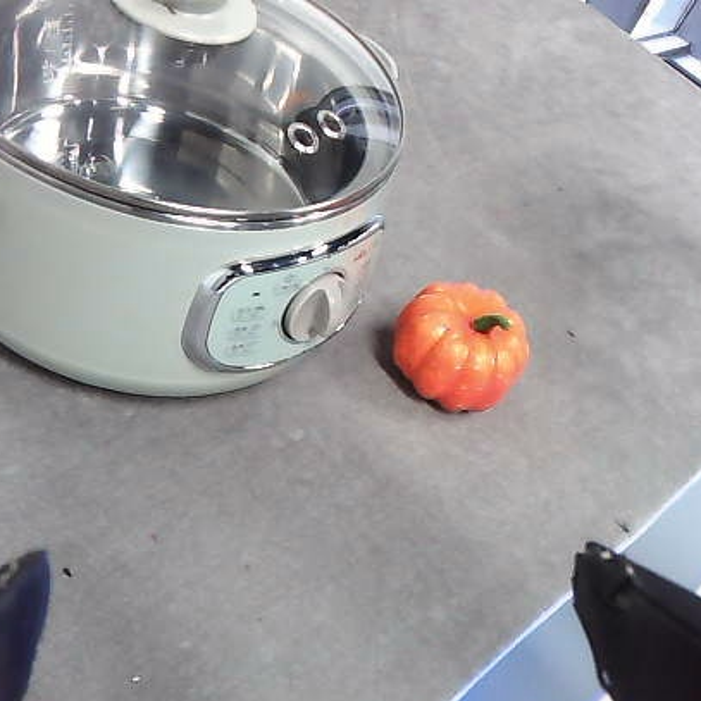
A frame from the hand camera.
How far off is the orange pumpkin from the hand's fingertips? 35 cm away.
Gripper aimed at the knob at 321,309, within 4 cm? Write 1 for yes and 0 for no. 1
